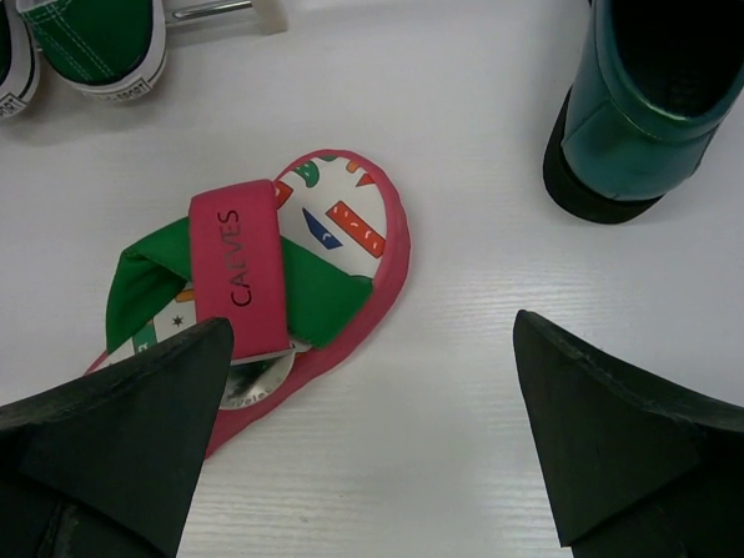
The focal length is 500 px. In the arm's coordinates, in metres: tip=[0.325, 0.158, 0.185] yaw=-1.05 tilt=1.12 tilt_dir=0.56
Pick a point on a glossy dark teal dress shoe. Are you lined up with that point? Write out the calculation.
Glossy dark teal dress shoe: at (669, 48)
Going straight down, the gripper lands at: (399, 358)
Gap right in the image ~ 0.161 m
Gap up in the image ~ 0.170 m
Image right, in the arm's axes = (cos(yaw), sin(yaw)) = (cos(-1.05), sin(-1.05)) = (0.498, -0.867)
Image up, in the arm's axes = (-sin(yaw), cos(yaw)) = (0.867, 0.498)
Move = gap right * image right + gap up * image up = 0.161 * (0.498, -0.867) + 0.170 * (0.867, 0.498) = (0.228, -0.055) m
Goal = tip + move = (0.325, 0.158) + (0.228, -0.055) = (0.553, 0.103) m
Distance to move = sqrt(0.228**2 + (-0.055)**2) = 0.235 m
Lined up (within 0.02 m)? 0.235 >= 0.02, so no
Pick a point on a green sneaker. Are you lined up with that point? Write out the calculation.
Green sneaker: at (93, 13)
Going straight down, the gripper lands at: (399, 358)
Gap right in the image ~ -0.160 m
Gap up in the image ~ 0.181 m
Image right, in the arm's axes = (cos(yaw), sin(yaw)) = (cos(-1.05), sin(-1.05)) = (0.498, -0.867)
Image up, in the arm's axes = (-sin(yaw), cos(yaw)) = (0.867, 0.498)
Move = gap right * image right + gap up * image up = -0.160 * (0.498, -0.867) + 0.181 * (0.867, 0.498) = (0.077, 0.229) m
Goal = tip + move = (0.325, 0.158) + (0.077, 0.229) = (0.402, 0.387) m
Distance to move = sqrt(0.077**2 + 0.229**2) = 0.242 m
Lined up (within 0.02 m)? 0.242 >= 0.02, so no
